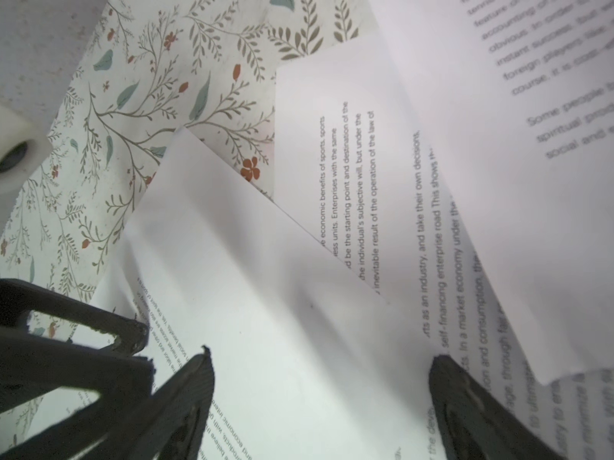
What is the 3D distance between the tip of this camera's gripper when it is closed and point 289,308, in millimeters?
39

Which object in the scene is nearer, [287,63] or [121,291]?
[287,63]

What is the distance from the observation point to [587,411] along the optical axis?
0.075 metres

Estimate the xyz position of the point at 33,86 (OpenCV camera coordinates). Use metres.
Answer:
(-0.324, -0.160, 0.324)

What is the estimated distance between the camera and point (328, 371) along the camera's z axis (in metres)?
0.117

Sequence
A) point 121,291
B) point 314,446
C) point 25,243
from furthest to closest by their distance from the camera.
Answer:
point 25,243 → point 121,291 → point 314,446

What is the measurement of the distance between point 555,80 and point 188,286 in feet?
0.654

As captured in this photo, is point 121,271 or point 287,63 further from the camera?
point 121,271

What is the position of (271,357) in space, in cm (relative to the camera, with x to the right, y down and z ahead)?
(-1.7, 6.0, 13.2)

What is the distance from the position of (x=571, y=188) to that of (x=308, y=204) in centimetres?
10.1

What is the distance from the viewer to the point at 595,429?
74mm

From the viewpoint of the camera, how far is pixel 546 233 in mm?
84

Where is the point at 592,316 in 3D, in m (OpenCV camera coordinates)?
(0.091, 0.026, 0.076)

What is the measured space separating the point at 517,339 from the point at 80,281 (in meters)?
0.300

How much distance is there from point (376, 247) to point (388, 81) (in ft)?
0.238

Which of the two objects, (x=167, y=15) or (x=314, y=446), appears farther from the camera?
(x=167, y=15)

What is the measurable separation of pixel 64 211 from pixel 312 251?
10.49 inches

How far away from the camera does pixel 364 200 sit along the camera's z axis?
117mm

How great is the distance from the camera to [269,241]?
0.140 m

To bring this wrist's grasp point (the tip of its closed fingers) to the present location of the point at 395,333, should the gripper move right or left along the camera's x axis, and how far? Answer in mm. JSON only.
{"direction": "right", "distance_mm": 31}

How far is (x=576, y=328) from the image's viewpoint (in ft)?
0.256

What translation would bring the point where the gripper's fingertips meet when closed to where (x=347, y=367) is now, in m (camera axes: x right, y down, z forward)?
(0.013, 0.008, 0.018)

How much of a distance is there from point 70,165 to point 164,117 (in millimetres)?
140

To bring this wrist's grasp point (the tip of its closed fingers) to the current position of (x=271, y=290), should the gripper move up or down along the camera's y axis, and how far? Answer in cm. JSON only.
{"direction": "up", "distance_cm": 1.9}

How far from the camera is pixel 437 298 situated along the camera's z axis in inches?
3.87

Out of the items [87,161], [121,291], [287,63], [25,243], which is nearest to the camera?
[287,63]

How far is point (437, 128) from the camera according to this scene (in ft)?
0.341
